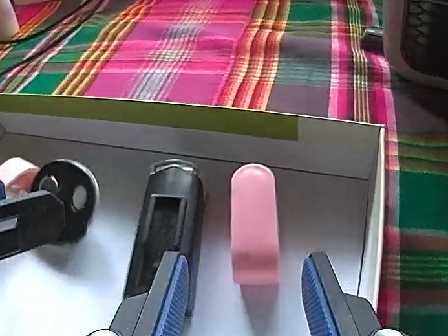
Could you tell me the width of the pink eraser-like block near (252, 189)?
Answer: 0.018 metres.
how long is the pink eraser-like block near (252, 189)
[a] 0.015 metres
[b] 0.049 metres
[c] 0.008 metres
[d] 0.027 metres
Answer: [b] 0.049 metres
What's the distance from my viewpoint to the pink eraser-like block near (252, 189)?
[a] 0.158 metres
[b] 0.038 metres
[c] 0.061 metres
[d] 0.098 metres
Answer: [a] 0.158 metres
